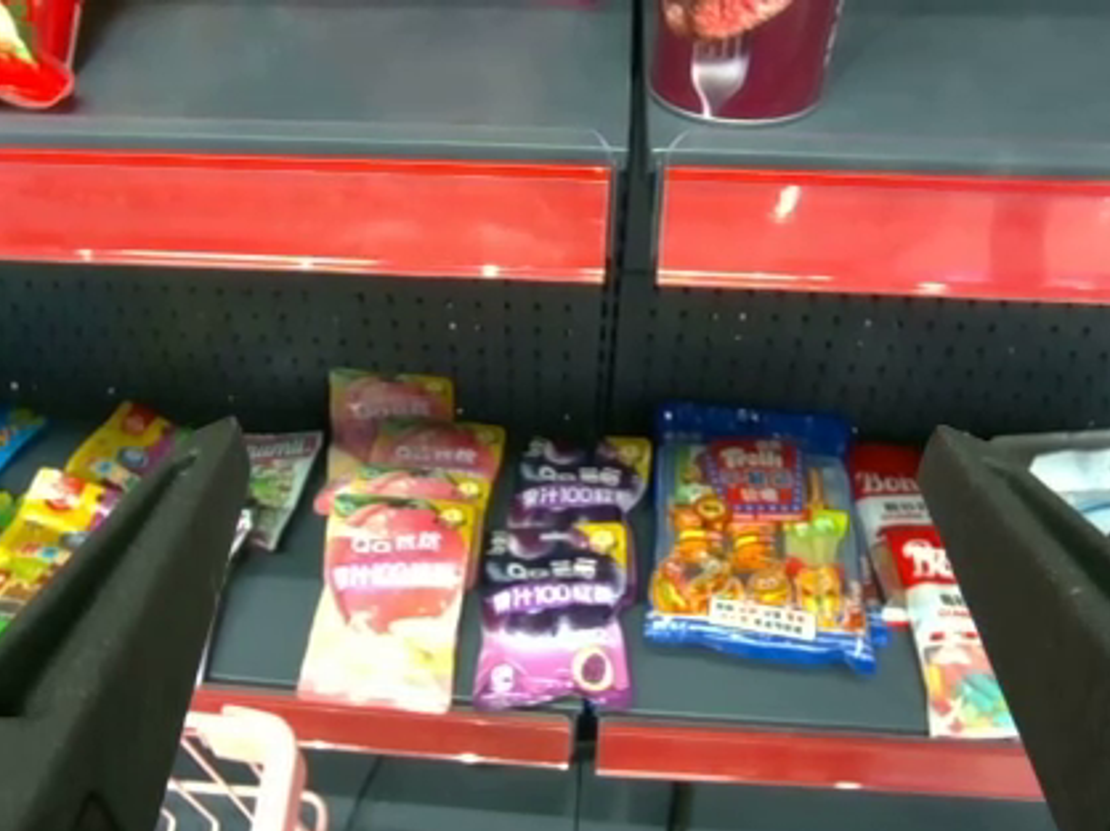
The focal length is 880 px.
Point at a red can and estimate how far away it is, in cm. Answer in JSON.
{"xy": [742, 49], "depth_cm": 32.9}
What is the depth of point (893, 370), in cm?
74.3
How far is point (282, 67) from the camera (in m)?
0.389
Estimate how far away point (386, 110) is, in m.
0.357
